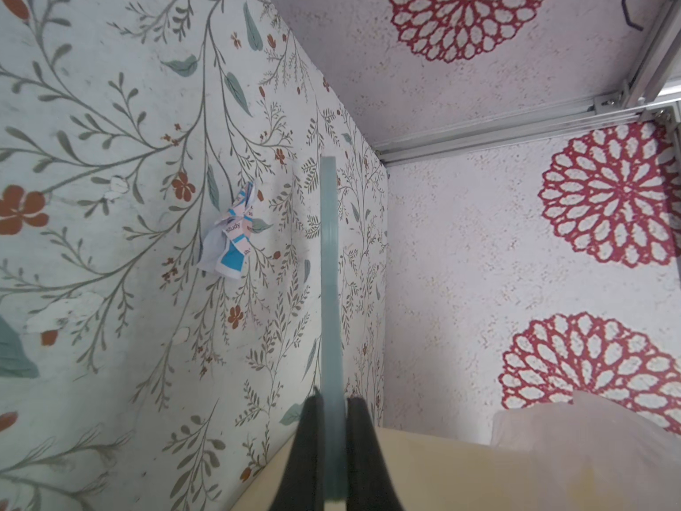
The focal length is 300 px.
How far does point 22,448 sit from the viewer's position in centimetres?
11.8

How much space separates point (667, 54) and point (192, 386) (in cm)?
57.8

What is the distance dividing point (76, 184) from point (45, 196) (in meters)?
0.013

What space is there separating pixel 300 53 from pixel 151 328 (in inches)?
11.20

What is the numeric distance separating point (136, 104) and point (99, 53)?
24 millimetres

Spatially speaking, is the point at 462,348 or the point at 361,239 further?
the point at 462,348

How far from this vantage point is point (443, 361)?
0.500 meters

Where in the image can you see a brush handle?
(330, 287)

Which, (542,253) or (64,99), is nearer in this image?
(64,99)

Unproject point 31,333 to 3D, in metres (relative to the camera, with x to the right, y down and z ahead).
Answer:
(-0.126, 0.030, 0.120)

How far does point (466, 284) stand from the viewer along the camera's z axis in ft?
1.663

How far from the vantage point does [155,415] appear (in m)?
0.164

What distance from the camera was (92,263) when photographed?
0.140m

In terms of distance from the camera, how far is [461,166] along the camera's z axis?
0.553 metres

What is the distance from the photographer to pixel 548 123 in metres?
0.474

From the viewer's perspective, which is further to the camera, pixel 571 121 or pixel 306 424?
pixel 571 121

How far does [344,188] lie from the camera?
0.391 metres

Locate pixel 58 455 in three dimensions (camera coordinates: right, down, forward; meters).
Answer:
(-0.120, 0.080, 0.127)
